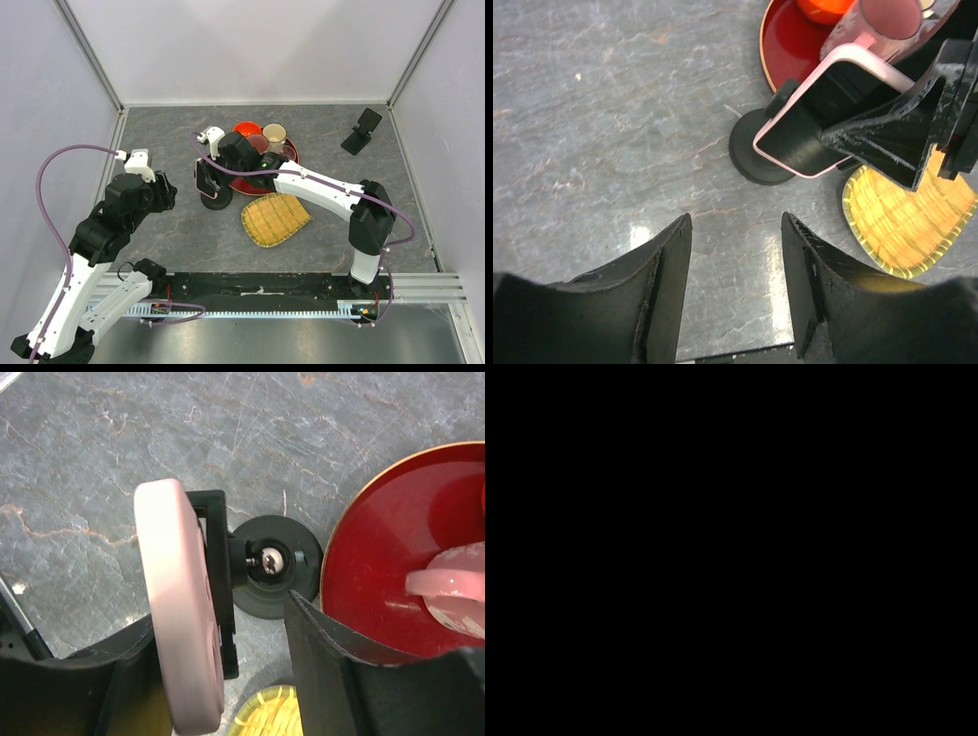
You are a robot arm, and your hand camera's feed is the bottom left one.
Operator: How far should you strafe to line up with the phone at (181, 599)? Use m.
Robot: 0.013 metres left
